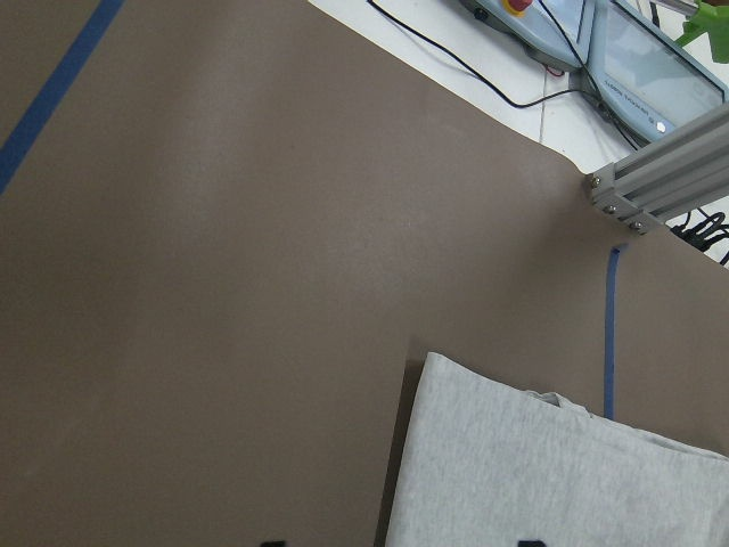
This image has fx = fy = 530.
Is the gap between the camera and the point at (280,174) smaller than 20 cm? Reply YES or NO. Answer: NO
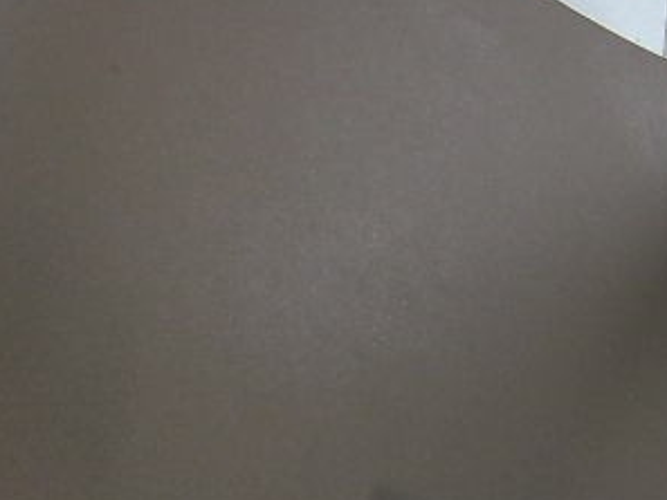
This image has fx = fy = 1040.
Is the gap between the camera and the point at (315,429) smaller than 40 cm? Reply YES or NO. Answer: YES
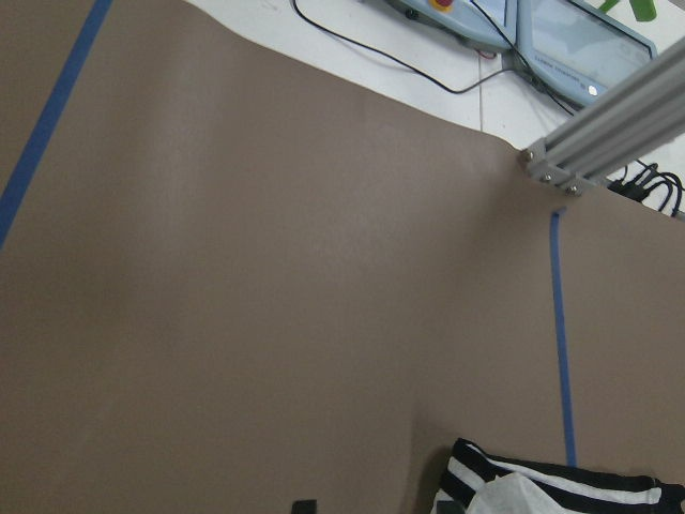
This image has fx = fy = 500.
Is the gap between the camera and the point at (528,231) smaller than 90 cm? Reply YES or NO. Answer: YES
